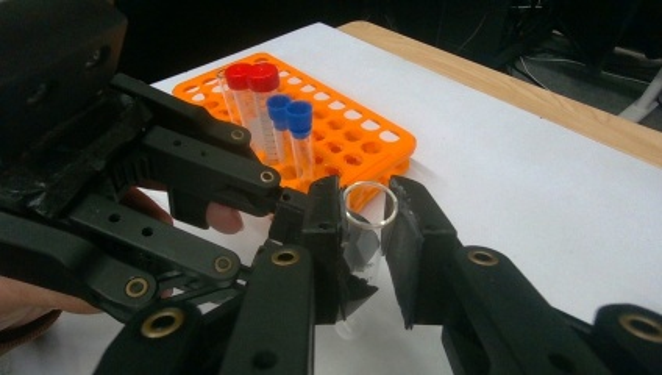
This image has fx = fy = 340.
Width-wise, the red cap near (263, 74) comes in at 0.7 in.
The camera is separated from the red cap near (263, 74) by 8.4 in.
